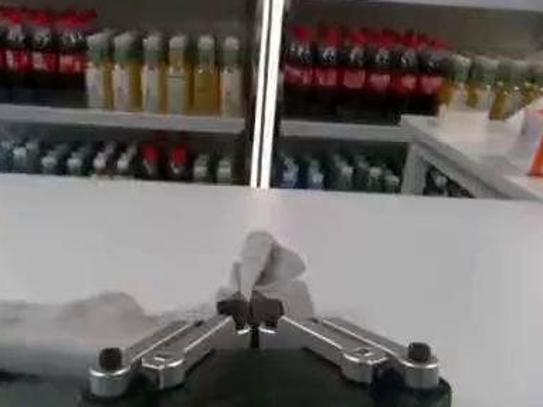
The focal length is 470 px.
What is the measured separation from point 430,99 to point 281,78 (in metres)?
0.44

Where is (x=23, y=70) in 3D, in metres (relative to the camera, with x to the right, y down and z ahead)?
(-0.662, -0.355, 1.202)

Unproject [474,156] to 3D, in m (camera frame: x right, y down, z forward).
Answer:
(0.344, -0.080, 0.827)

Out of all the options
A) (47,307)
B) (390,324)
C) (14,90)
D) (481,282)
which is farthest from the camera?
(14,90)

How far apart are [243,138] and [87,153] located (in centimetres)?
49.3

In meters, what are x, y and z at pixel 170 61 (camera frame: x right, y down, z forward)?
(-0.269, -0.376, 1.232)

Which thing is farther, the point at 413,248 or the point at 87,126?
the point at 87,126

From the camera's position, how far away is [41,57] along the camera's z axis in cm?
119.5

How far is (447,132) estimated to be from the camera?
1.01 m

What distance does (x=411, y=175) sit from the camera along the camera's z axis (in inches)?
46.11

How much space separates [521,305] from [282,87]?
3.247 ft

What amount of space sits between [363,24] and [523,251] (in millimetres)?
1233

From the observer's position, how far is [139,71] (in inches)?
48.96

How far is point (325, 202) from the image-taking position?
0.54 metres

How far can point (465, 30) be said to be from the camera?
1583mm

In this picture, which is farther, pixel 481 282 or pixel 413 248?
pixel 413 248

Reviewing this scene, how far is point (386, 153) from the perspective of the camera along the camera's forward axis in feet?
5.02

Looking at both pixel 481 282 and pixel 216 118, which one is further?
pixel 216 118

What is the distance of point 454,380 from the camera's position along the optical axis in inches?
11.08

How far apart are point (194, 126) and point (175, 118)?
5.7cm

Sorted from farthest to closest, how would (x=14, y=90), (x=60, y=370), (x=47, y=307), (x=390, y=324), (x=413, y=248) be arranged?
(x=14, y=90)
(x=413, y=248)
(x=390, y=324)
(x=47, y=307)
(x=60, y=370)

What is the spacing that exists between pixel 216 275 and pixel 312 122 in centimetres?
95.9

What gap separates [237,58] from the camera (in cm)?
124.5
